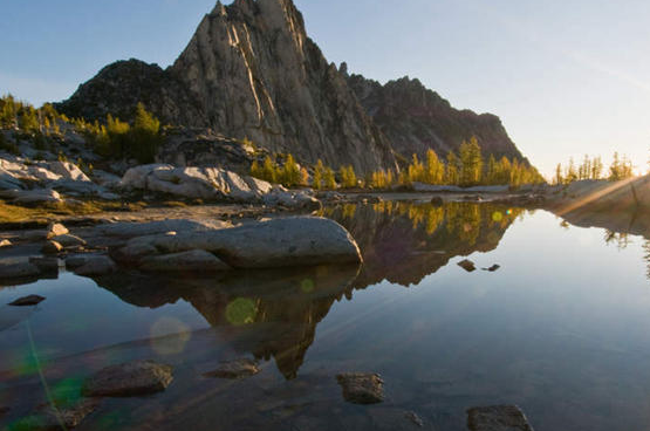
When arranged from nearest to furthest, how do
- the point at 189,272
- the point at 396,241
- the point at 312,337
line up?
the point at 312,337 < the point at 189,272 < the point at 396,241

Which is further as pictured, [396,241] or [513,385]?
[396,241]

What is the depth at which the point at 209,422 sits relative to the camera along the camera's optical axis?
4.12 metres

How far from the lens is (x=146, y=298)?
9.05 m

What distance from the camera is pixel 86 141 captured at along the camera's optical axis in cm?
7637

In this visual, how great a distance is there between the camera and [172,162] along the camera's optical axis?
73.8 metres

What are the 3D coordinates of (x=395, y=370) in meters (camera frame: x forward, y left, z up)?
(5.10, -0.98, -2.14)

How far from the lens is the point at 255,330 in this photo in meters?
6.81

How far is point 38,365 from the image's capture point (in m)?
5.73

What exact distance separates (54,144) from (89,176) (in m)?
22.2

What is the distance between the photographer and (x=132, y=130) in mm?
71652

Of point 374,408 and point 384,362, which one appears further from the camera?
point 384,362

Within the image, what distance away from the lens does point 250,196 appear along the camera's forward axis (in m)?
44.4

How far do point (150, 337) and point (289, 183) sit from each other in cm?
6845

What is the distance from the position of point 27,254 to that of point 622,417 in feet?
54.2

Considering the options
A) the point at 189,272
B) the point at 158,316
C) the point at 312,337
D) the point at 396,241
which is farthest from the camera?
the point at 396,241

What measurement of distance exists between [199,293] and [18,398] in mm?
4540

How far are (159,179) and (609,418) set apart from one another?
42.7 metres

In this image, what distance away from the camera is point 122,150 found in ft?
236

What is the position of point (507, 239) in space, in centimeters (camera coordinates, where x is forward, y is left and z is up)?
(1747, -880, -116)

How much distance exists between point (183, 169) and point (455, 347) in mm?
40875

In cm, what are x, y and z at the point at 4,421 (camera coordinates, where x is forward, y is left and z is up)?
(439, 321, -213)

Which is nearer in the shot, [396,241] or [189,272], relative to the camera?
[189,272]
